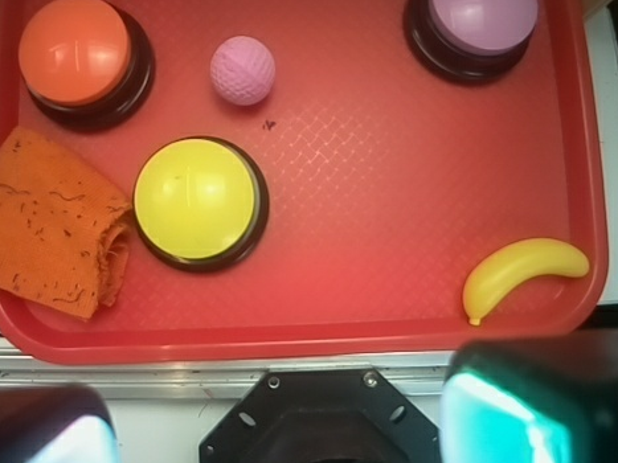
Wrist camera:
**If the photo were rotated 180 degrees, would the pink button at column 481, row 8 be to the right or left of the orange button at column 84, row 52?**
left

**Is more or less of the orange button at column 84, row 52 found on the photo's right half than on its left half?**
less

